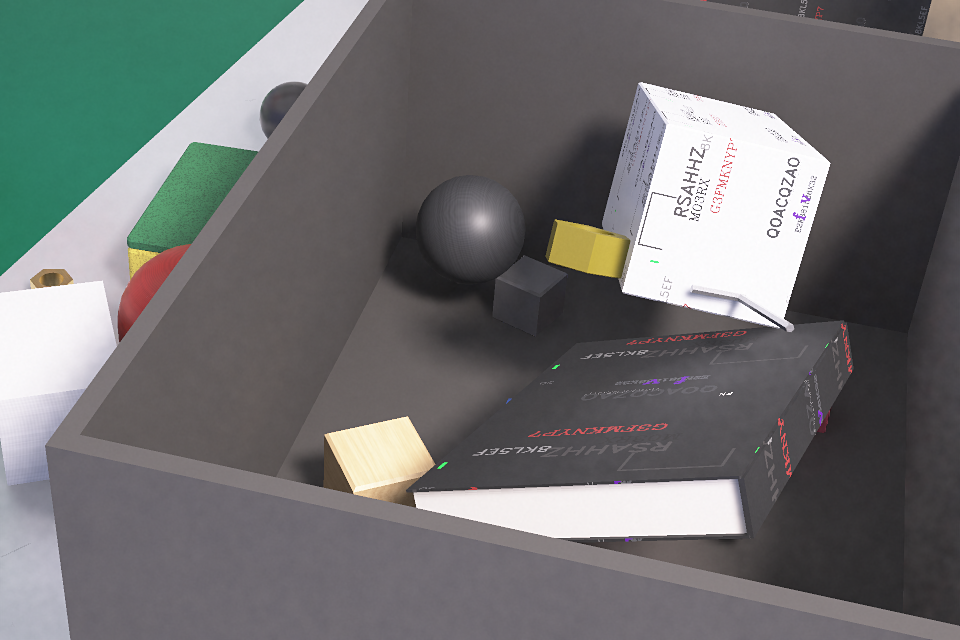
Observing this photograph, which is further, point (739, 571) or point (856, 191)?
point (856, 191)

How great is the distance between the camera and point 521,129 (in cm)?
81.4

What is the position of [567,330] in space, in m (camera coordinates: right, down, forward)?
(0.046, 0.006, 0.811)

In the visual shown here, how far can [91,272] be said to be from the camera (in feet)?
2.72

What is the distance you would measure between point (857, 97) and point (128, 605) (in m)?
0.45

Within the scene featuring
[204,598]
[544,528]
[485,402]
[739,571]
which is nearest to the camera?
[204,598]

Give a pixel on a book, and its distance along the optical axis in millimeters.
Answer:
(649, 437), 540 millimeters

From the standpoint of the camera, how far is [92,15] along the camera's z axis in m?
2.90

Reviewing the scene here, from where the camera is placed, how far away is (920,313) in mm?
795

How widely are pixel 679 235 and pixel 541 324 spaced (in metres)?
0.18

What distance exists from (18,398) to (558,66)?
316mm

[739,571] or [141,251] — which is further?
[141,251]

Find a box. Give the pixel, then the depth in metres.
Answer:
(712,202), 0.632 metres

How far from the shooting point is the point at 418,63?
2.644 ft

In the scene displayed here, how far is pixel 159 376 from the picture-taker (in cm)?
52.7

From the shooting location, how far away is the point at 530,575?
446mm

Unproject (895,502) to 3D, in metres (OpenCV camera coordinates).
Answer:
(0.195, 0.086, 0.719)

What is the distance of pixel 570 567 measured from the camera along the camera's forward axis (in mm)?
441

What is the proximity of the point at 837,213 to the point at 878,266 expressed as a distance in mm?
39
